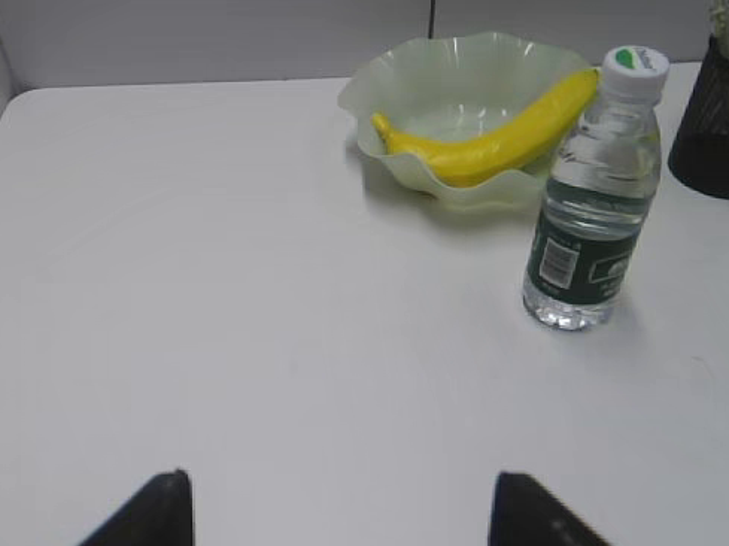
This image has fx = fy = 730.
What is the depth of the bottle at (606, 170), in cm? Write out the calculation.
Actual span ≈ 17.2 cm
Opposite edges: (554, 327), (647, 48)
Span in pixels = √((647 - 554)² + (327 - 48)²) = 294 px
Depth = focal length · actual span / span in pixels = 730 · 17.2 / 294 = 42.7 cm
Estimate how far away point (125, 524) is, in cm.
9.7
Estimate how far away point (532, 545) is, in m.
0.097
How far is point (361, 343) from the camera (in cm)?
47.0
